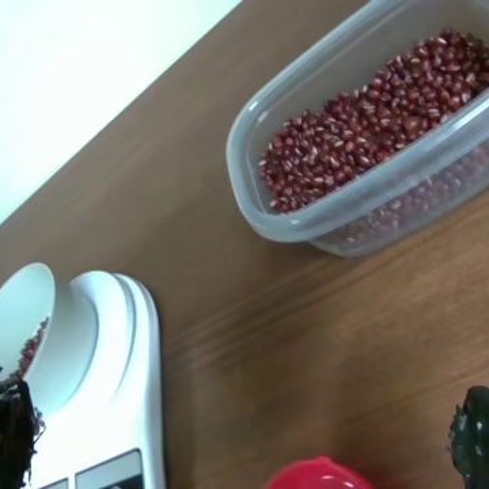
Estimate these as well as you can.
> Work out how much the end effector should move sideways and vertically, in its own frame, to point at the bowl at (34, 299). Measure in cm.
You'd move 18.1cm left and 12.2cm down.
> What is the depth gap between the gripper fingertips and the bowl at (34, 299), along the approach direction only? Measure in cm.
I'd say 23.9cm.
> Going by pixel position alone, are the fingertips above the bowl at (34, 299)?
No.
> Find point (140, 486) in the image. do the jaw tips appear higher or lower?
In the image, the jaw tips appear higher than point (140, 486).
